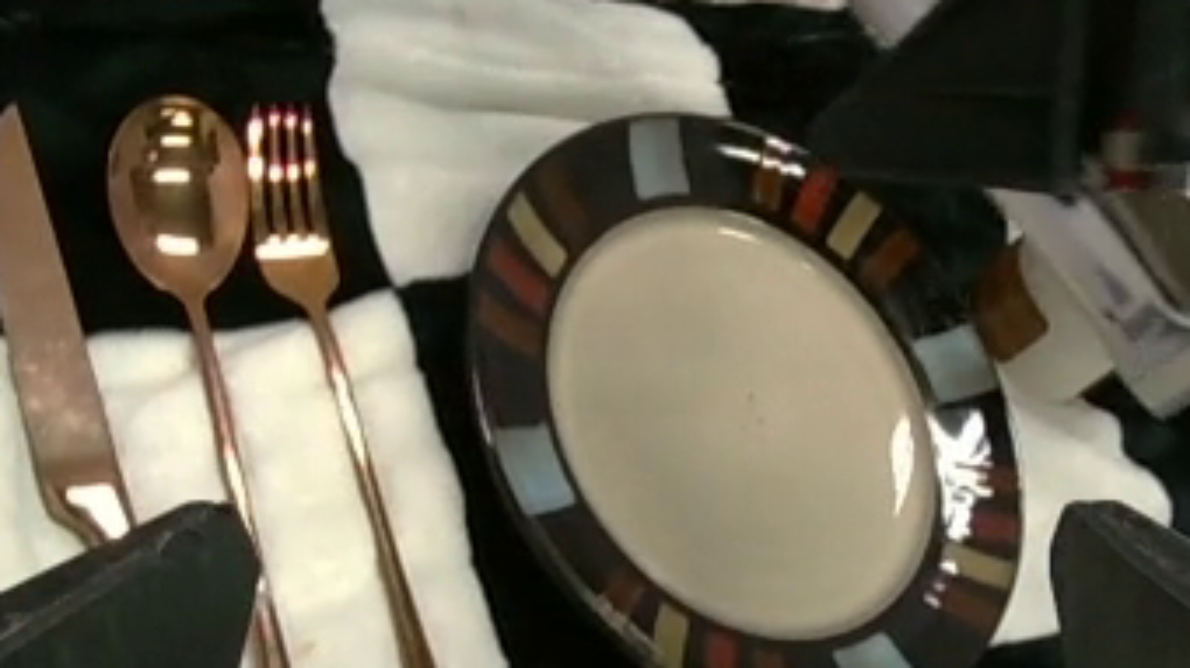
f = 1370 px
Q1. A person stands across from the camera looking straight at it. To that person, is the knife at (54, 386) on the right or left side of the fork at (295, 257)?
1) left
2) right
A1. 2

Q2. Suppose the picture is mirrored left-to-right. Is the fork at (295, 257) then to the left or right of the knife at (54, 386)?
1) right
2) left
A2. 2

